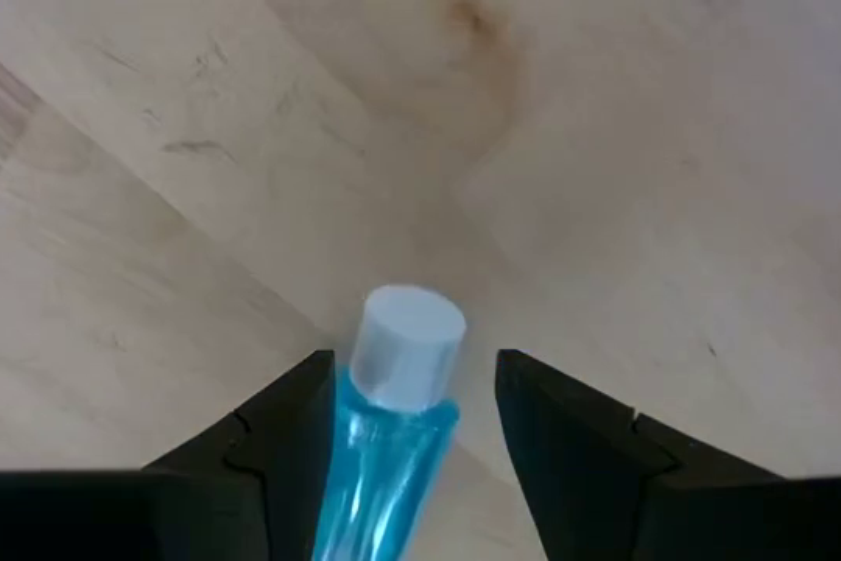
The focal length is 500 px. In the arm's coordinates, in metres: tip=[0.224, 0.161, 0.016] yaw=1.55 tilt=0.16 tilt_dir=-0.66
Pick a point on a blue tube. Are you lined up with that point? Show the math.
Blue tube: pixel (402, 388)
Spot straight below the gripper: (415, 333)
Offset right in the picture ≈ -0.002 m
Offset up in the picture ≈ -0.015 m
Picture right, in the arm's axes = (cos(yaw), sin(yaw)) = (cos(1.55), sin(1.55)) = (0.021, 1.000)
Picture up, in the arm's axes = (-sin(yaw), cos(yaw)) = (-1.000, 0.021)
Move = offset right × picture right + offset up × picture up = -0.002 × (0.021, 1.000) + (-0.015) × (-1.000, 0.021) = (0.015, -0.002) m
Goal = tip + move = (0.224, 0.161) + (0.015, -0.002) = (0.239, 0.159) m
Distance to move = √(0.015² + (-0.002)²) = 0.015 m
Lined up (within 0.02 m)? 0.015 < 0.02, so yes
